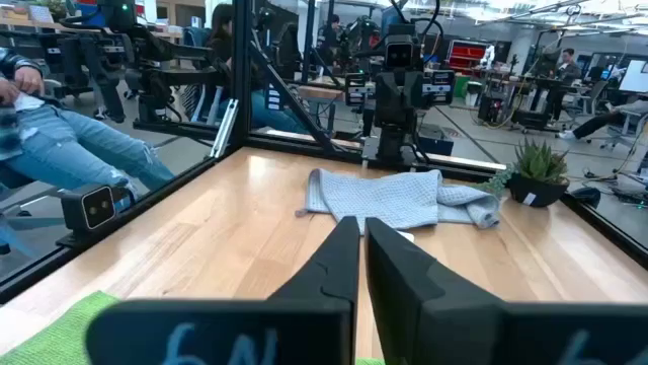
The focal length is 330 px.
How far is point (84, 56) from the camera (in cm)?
66.7
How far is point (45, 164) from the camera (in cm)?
127.3
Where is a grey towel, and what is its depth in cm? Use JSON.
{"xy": [406, 198], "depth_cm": 58.3}
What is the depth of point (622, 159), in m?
4.25
